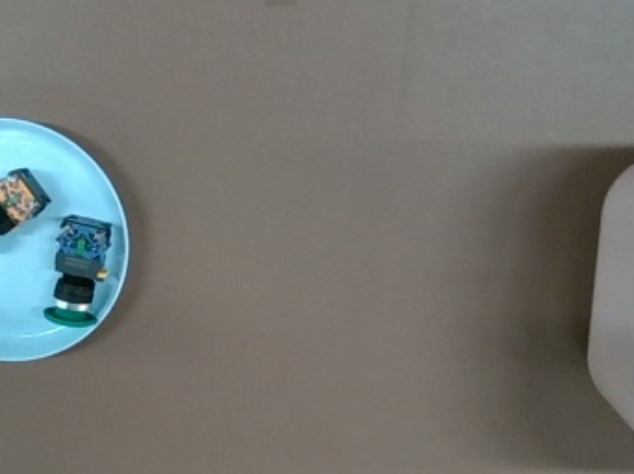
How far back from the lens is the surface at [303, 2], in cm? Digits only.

51

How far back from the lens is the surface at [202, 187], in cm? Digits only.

53

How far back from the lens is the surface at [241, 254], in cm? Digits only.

54

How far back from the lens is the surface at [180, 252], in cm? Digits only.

54

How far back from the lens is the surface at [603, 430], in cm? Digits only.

60

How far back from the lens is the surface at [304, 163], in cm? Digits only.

53

